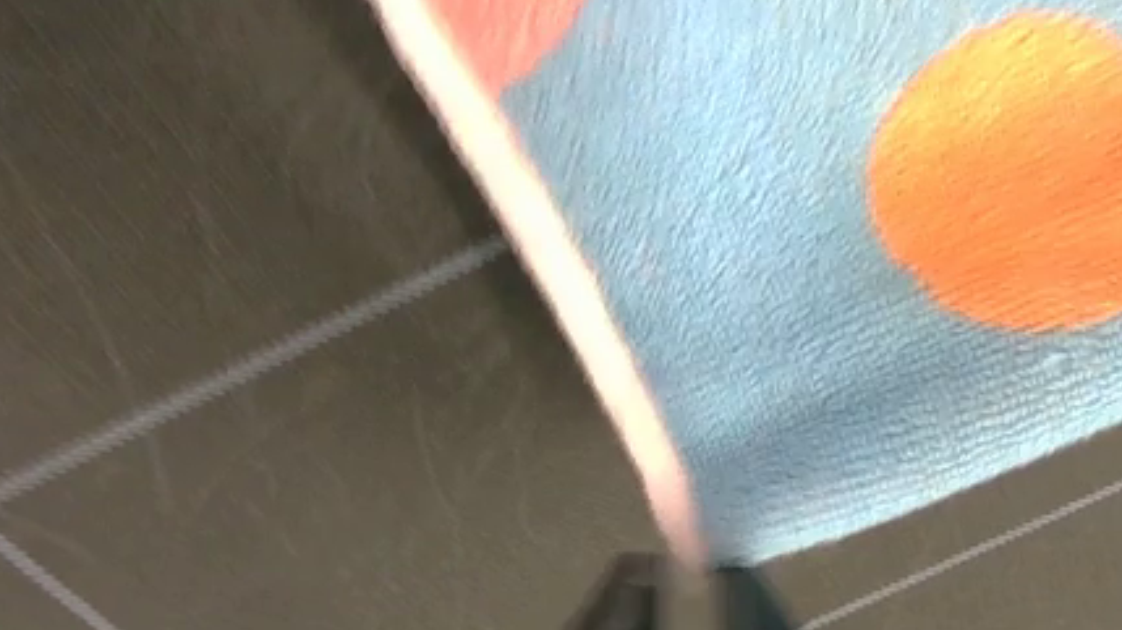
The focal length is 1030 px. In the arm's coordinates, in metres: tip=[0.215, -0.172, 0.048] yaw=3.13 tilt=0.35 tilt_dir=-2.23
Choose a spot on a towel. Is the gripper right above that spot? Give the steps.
Towel: pixel (903, 147)
Spot straight below the gripper: (676, 541)
Offset right in the picture ≈ 0.035 m
Offset up in the picture ≈ 0.054 m
Picture right, in the arm's axes = (cos(yaw), sin(yaw)) = (cos(3.13), sin(3.13)) = (-1.000, 0.012)
Picture up, in the arm's axes = (-sin(yaw), cos(yaw)) = (-0.012, -1.000)
Move = offset right × picture right + offset up × picture up = 0.035 × (-1.000, 0.012) + 0.054 × (-0.012, -1.000) = (-0.036, -0.054) m
Goal = tip + move = (0.215, -0.172) + (-0.036, -0.054) = (0.179, -0.226) m
Length of the move = √((-0.036)² + (-0.054)²) = 0.065 m
Lined up (within 0.02 m)? 0.065 ≥ 0.02, so no
